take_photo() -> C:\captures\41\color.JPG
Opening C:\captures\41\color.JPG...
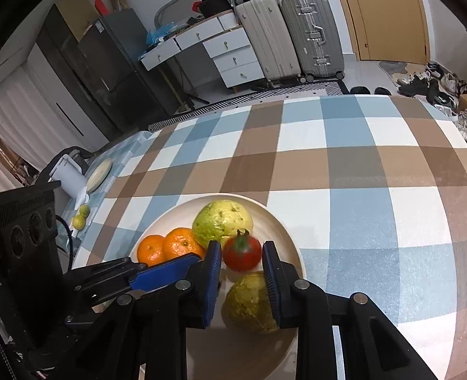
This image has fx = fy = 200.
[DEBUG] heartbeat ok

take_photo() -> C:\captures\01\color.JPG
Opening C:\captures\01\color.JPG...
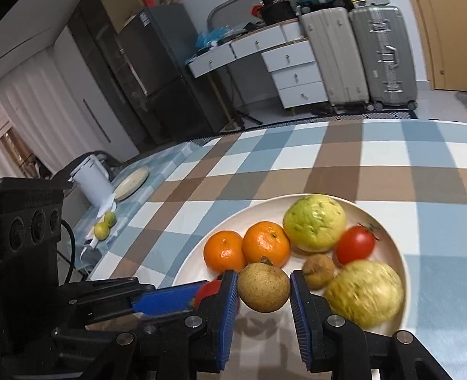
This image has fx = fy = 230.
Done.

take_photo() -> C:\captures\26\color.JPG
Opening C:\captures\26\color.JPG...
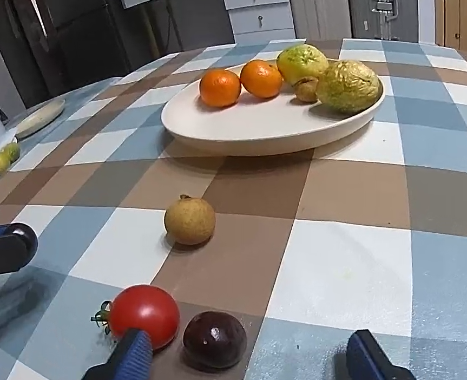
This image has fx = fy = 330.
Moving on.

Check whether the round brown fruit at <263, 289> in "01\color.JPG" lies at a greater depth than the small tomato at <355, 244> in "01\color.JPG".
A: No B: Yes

A

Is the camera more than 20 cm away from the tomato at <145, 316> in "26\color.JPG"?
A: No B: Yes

A

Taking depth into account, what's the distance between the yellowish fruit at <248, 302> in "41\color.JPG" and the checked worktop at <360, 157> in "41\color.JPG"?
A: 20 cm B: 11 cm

A

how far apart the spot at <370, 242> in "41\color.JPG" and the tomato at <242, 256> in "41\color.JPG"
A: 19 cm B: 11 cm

B

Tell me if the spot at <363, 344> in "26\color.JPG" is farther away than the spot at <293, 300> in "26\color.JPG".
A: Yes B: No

B

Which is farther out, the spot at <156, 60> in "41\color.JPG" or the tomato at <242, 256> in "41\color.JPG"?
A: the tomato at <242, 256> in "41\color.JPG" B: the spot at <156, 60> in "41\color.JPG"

B

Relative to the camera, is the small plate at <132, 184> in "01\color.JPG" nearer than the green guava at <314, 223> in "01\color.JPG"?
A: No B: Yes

A

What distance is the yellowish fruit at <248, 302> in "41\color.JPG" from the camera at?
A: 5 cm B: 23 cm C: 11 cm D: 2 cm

C

